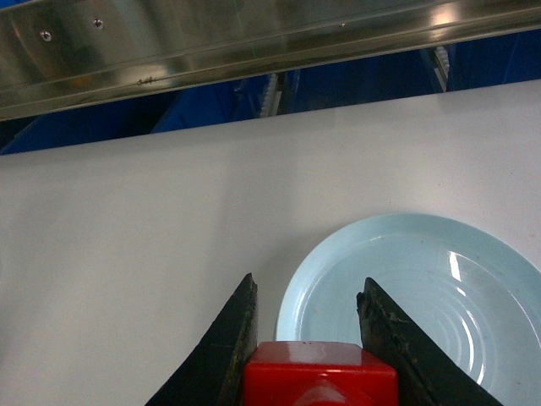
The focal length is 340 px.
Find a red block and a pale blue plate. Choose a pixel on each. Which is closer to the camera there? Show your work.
Red block: pixel (286, 372), depth ≈ 7.0 cm
Pale blue plate: pixel (461, 282), depth ≈ 24.5 cm
Compare the depths: 7.0 < 24.5
Answer: red block
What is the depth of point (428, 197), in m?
0.297
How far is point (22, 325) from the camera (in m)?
0.325
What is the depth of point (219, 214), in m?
0.344
